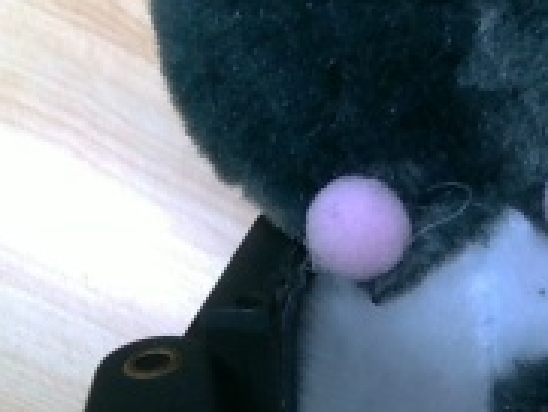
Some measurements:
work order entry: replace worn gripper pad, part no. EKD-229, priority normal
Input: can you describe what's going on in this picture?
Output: it's a close-up of something furry in dark and white, with a pink ball attached to it. part of a black gripper is at the bottom left, and there's a pale wood-grain surface behind it all.
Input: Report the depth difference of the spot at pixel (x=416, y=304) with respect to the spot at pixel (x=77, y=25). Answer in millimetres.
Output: -169
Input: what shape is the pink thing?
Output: it's round, like a little ball.
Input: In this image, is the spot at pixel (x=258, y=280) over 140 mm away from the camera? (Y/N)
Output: N.
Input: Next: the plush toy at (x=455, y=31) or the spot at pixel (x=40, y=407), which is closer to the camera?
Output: plush toy at (x=455, y=31)
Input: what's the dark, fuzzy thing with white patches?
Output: it looks like a plush toy.
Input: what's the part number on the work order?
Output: the part number is EKD-229.
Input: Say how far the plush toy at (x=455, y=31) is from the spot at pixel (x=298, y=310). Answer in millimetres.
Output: 40
